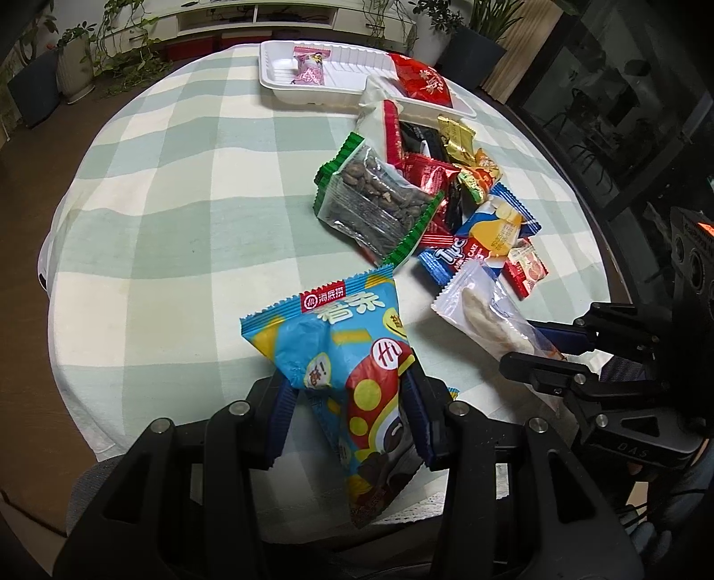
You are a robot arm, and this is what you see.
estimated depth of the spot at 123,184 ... 16 cm.
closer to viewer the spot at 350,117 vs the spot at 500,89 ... The spot at 350,117.
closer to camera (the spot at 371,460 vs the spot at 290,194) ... The spot at 371,460.
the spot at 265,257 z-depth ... 17 cm.
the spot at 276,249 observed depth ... 17 cm.
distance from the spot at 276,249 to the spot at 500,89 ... 295 cm.
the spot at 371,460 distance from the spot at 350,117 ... 30 cm.
